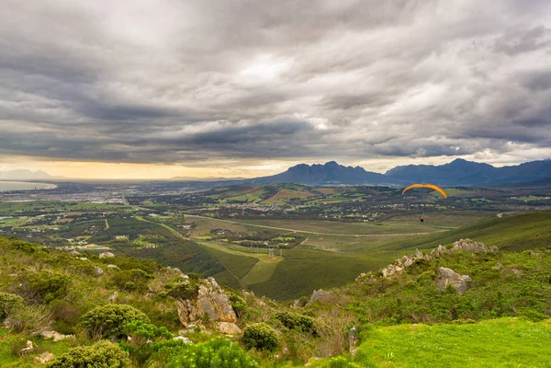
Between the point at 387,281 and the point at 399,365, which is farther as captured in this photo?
the point at 387,281

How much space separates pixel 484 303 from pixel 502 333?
17.1 metres

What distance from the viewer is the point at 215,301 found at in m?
36.2

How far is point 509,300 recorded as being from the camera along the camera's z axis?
36.4 metres

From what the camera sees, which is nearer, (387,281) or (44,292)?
(44,292)

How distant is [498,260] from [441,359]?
62.7 meters

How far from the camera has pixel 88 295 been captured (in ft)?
100

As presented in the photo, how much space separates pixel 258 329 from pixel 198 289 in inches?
581

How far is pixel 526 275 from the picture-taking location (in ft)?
154

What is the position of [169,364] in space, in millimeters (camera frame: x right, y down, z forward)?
(-6217, 10576, 15320)

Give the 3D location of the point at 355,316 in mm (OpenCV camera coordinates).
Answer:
(12633, 20862, 41094)

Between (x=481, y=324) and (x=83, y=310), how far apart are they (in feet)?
133

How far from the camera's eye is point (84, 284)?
34.8 meters

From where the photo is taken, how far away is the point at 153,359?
17.5m

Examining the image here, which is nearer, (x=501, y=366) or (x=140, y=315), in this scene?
(x=501, y=366)

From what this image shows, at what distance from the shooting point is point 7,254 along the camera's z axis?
138ft

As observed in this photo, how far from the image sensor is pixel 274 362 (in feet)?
74.3

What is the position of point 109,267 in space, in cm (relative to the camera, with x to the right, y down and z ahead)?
(-3169, 1589, 4997)

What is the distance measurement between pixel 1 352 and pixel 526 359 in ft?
116

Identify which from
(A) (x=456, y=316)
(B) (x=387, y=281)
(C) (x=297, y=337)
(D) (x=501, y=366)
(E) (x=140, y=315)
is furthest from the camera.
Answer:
(B) (x=387, y=281)

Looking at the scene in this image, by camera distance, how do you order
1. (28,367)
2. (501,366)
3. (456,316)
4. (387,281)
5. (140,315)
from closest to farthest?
(28,367) → (501,366) → (140,315) → (456,316) → (387,281)

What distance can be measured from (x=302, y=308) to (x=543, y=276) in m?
43.1

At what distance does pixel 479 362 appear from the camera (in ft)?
61.7
